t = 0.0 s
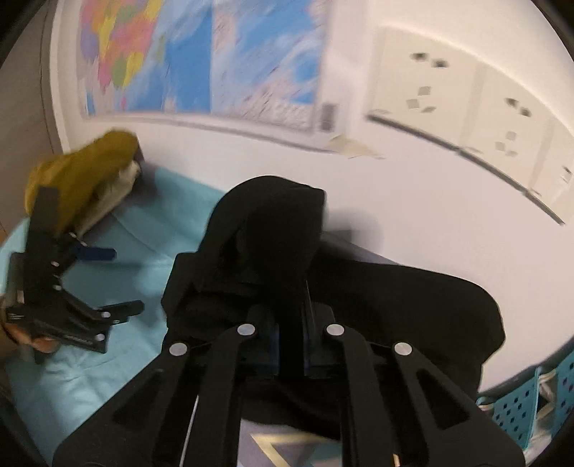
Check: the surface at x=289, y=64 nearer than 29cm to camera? yes
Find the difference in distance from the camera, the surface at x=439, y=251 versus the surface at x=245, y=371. approximately 13.1cm
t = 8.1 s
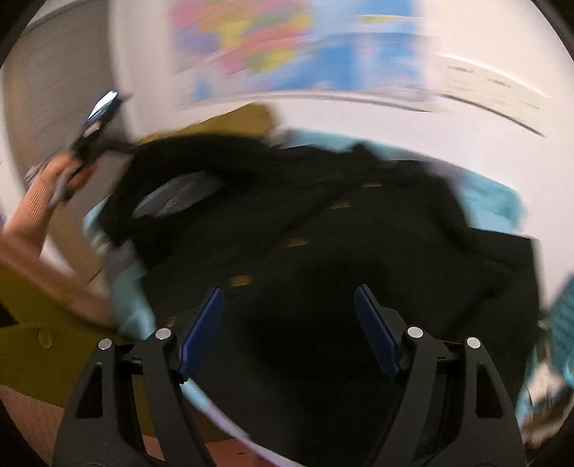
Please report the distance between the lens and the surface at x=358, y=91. approximately 38.5cm
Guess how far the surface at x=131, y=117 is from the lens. approximately 107.4cm
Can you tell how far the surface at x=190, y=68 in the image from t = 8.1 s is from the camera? approximately 58.9cm
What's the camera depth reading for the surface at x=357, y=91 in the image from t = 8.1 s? approximately 38.9cm
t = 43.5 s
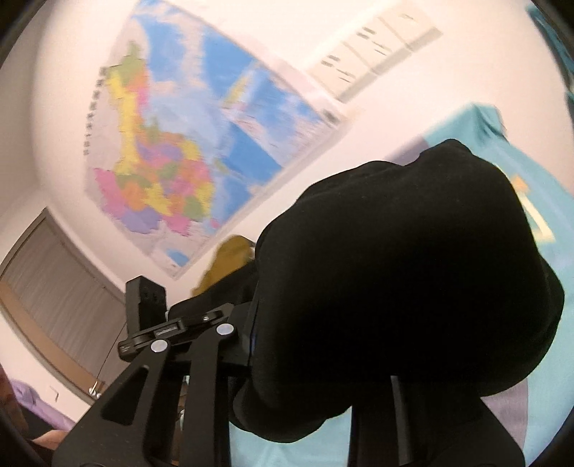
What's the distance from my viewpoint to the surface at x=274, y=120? approximately 39.2cm
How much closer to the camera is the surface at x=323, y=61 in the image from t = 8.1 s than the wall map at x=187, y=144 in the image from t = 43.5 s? 7.6cm
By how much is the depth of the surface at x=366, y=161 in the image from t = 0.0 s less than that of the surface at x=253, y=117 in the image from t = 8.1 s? 30.0cm
